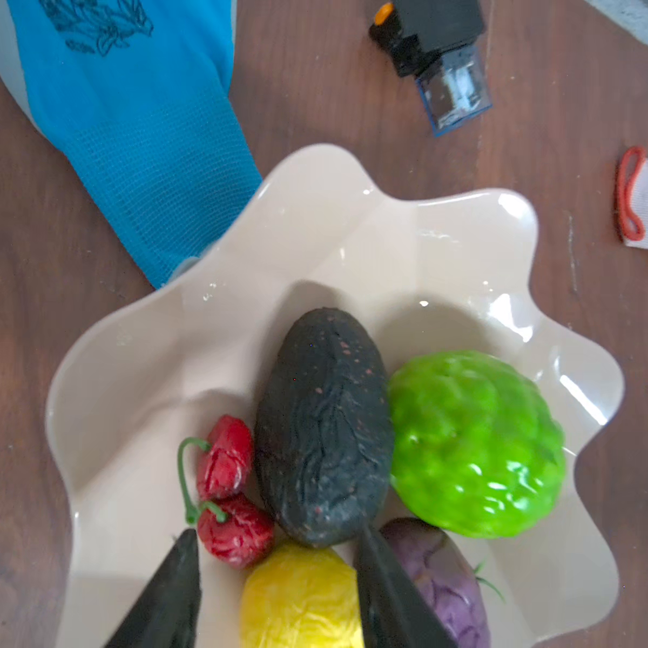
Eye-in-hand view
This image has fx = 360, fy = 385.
To reach the horizontal middle of the picture, the blue glove must slide right.
The horizontal direction the blue glove must move in the image to reach the dark avocado is right.
To reach the green knobbly ball, the dark avocado would have to move horizontally in the image, toward the right.
